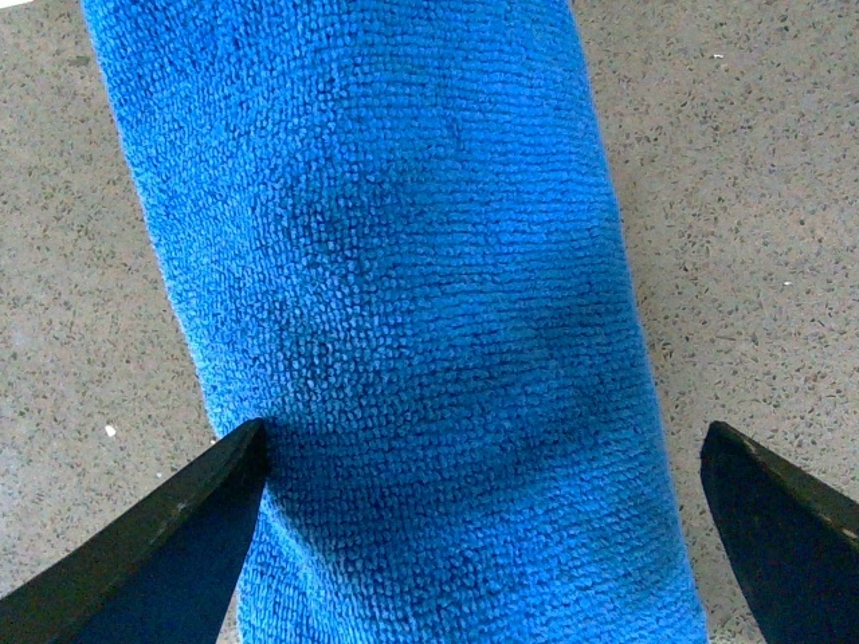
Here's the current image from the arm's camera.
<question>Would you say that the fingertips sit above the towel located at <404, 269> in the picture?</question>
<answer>No.</answer>
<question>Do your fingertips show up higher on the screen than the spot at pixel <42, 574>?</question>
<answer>Yes.</answer>
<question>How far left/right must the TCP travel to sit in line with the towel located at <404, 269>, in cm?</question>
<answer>Roughly 1.3 cm to the left for the towel located at <404, 269>.</answer>
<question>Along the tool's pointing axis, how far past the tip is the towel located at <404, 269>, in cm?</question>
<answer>Around 0.6 cm forward.</answer>
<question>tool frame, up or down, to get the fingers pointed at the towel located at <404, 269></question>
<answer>In the gripper's own frame, pointing straight at the towel located at <404, 269> requires the gripper to move up.</answer>
